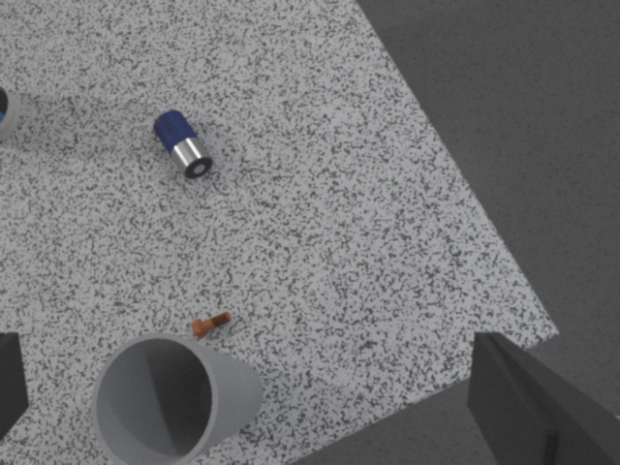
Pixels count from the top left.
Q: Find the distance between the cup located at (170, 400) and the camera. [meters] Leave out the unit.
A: 0.340
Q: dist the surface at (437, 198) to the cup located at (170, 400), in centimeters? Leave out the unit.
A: 22.4
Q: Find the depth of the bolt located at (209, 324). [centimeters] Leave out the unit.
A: 38.1
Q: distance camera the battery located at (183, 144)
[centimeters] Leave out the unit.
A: 40.4
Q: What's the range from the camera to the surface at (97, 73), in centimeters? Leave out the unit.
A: 46.9
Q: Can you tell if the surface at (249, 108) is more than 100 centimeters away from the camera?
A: No.
